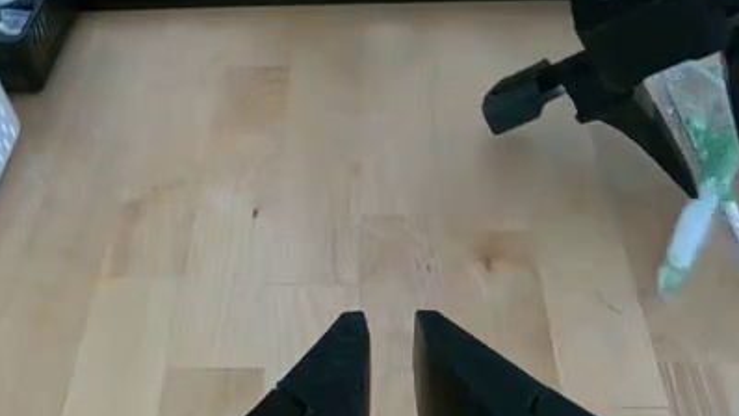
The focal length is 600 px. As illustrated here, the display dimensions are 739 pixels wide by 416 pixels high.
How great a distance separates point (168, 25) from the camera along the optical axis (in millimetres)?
432

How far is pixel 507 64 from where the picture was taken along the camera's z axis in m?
0.407

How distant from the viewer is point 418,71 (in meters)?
0.402

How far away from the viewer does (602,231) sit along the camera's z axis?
32.9 centimetres

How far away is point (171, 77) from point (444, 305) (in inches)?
9.44

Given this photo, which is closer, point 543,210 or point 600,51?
point 600,51

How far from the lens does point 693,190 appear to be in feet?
1.060

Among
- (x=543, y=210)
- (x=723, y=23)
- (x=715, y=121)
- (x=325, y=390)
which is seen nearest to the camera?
(x=325, y=390)

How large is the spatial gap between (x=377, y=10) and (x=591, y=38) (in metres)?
0.208

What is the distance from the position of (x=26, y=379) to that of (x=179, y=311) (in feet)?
0.258

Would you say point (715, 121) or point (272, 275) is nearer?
point (272, 275)

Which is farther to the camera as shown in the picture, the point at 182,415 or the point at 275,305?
the point at 275,305

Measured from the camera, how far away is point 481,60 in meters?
0.410

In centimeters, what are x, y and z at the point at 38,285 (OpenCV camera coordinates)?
(-17.7, 4.1, 30.7)

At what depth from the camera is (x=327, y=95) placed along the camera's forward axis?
38.9 cm

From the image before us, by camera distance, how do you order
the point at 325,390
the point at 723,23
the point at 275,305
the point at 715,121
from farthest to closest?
the point at 715,121 > the point at 275,305 > the point at 723,23 > the point at 325,390

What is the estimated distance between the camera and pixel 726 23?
252 millimetres

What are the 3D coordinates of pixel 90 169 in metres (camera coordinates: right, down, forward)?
(-0.169, -0.023, 0.353)

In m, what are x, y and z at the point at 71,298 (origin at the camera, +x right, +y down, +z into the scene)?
(-0.156, 0.047, 0.303)

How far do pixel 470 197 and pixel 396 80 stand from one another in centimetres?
10.3

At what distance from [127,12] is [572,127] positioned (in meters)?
0.326

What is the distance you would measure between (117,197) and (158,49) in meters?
0.130

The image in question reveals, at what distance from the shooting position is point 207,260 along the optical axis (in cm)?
31.7
